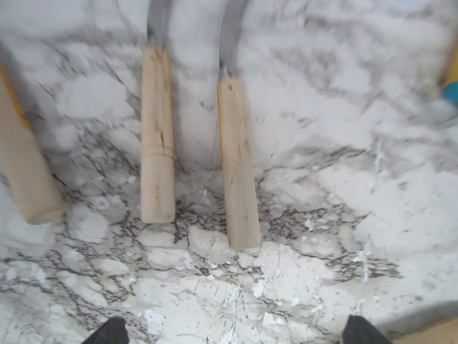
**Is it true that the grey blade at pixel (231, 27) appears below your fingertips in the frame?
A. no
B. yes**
A.

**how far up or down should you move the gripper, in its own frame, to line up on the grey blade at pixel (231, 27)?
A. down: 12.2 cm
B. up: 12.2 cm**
B.

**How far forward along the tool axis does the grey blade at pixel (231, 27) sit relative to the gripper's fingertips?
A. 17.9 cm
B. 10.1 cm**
A.

